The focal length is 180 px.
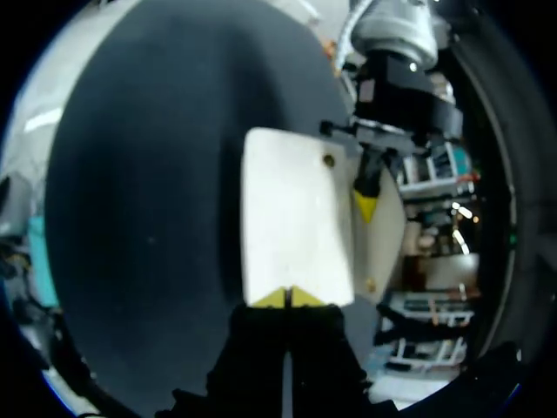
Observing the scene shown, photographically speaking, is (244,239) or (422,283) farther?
(422,283)

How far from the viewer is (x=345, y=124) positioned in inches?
19.50

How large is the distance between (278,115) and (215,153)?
14.9 cm

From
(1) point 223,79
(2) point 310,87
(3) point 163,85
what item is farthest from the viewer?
(2) point 310,87

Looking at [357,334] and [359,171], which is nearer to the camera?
[359,171]

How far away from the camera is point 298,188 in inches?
7.54

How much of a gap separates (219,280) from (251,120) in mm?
223

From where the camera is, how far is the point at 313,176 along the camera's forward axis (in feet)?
0.662

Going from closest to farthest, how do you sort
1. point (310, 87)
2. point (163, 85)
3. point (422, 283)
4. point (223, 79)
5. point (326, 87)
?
point (163, 85)
point (223, 79)
point (310, 87)
point (326, 87)
point (422, 283)

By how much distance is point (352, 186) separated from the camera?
0.231 meters

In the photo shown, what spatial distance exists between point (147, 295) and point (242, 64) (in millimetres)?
367

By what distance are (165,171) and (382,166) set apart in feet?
0.743

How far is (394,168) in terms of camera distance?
17.2 cm

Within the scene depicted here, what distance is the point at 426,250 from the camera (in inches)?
123.97

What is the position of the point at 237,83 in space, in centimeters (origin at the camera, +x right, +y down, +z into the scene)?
(-7.8, -21.0, 22.9)

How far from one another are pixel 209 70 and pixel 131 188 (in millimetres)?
204

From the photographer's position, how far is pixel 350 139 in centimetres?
50.6

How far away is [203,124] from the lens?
191 mm

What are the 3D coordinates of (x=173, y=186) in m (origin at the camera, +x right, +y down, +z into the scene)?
(-0.117, -0.031, 0.164)

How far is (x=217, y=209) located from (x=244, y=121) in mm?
134

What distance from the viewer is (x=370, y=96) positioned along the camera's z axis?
0.426 ft

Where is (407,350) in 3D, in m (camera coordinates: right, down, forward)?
(2.458, 2.728, 2.410)

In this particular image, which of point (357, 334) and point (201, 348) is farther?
point (357, 334)
